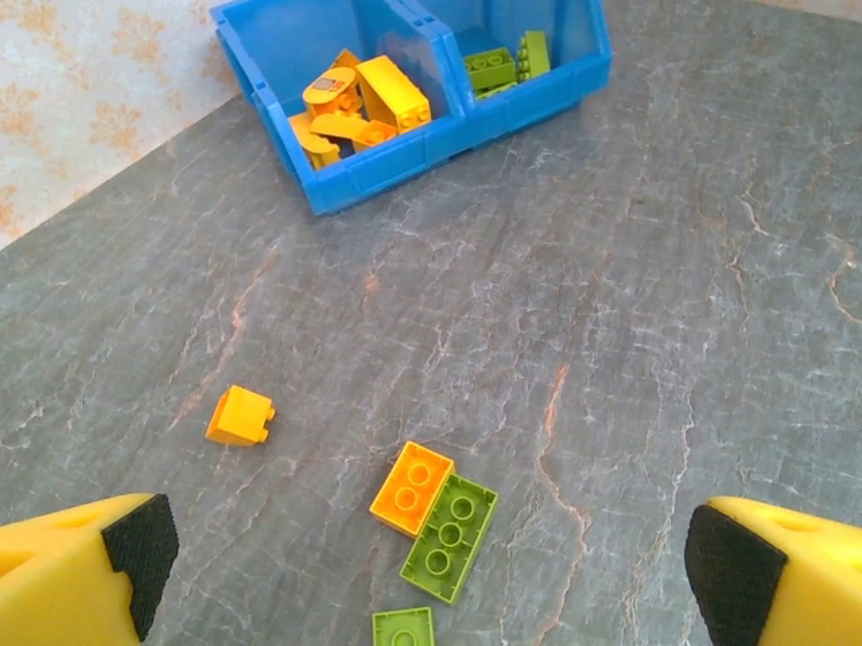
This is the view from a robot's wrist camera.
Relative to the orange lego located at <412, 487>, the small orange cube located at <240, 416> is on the left in the image.
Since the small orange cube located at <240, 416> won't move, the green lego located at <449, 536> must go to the left in the image to meet it.
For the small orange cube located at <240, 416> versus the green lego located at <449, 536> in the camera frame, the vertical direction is up.
